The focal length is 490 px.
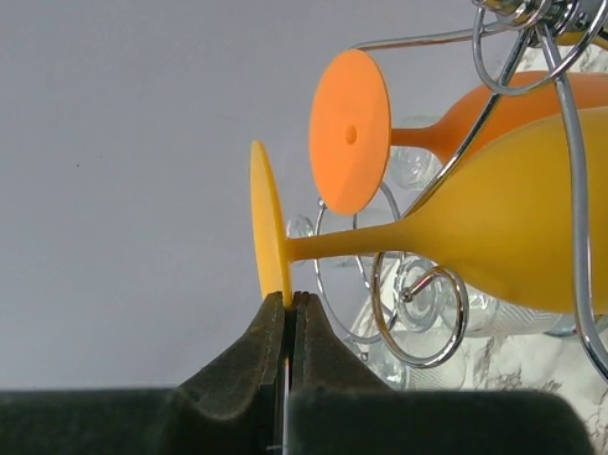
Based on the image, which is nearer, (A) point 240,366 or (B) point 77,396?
(B) point 77,396

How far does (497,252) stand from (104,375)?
92.1cm

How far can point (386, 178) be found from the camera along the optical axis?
0.423 m

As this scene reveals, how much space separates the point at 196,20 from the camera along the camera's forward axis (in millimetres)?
513

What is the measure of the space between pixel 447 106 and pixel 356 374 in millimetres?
624

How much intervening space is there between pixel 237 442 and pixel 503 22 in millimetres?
148

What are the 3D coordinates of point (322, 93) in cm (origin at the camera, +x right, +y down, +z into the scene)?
(1.0, -6.8, 24.8)

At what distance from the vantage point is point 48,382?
898 mm

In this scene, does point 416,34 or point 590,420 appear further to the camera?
point 416,34

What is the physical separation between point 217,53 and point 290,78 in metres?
0.089

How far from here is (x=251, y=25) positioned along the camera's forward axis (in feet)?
1.733

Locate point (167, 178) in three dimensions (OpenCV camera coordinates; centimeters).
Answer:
(-17.8, -6.4, 64.5)

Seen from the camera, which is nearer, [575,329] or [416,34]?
[575,329]

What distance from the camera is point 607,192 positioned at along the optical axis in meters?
0.148

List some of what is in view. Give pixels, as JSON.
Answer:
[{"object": "yellow glass", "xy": [512, 221]}]

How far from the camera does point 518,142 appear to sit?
0.164 m

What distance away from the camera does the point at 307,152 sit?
0.662 m

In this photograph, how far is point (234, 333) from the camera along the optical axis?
0.918 metres
